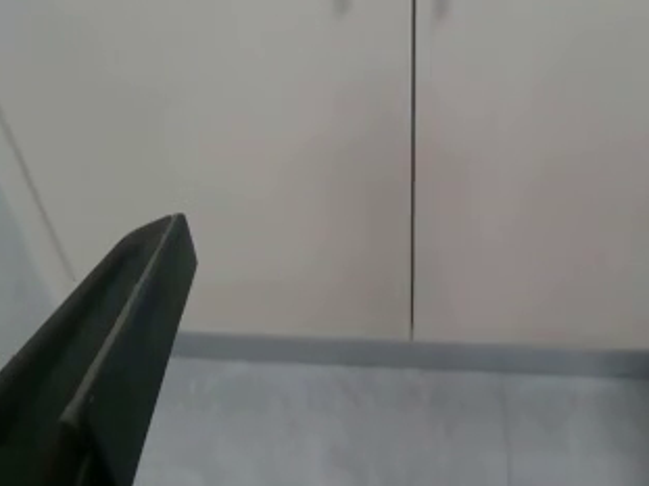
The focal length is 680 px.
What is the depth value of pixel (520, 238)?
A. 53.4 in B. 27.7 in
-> B.
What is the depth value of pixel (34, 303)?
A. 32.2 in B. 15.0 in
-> A.
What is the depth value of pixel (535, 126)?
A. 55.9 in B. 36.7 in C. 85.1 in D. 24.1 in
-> D.
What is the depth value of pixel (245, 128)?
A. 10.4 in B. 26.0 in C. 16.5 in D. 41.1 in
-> B.
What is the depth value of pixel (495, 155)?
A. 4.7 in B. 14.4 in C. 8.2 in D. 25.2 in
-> D.
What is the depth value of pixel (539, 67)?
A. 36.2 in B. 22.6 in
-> B.
